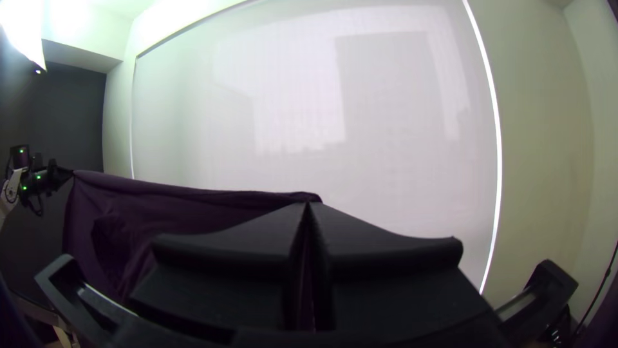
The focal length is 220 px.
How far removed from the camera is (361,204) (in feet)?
2.428

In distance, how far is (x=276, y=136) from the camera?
798 millimetres

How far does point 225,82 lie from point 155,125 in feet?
1.581

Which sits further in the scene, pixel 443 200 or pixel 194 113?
pixel 194 113

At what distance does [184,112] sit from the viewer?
889 millimetres

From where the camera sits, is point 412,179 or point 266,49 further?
point 266,49

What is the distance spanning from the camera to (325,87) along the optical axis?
75.9 cm

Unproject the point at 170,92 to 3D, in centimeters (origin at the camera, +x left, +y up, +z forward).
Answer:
(68.0, 27.1, 90.9)

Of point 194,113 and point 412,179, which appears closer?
point 412,179

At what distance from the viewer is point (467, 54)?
0.641m

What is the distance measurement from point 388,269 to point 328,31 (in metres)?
0.851

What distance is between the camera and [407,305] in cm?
3.0

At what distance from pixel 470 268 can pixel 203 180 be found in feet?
3.989

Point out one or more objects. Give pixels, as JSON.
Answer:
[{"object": "t-shirt", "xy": [154, 205]}]

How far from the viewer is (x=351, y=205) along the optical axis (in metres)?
0.747

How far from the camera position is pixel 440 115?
68.0 centimetres

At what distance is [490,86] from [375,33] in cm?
50.5

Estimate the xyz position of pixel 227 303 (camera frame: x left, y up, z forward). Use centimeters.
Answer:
(1.5, -2.8, 3.0)
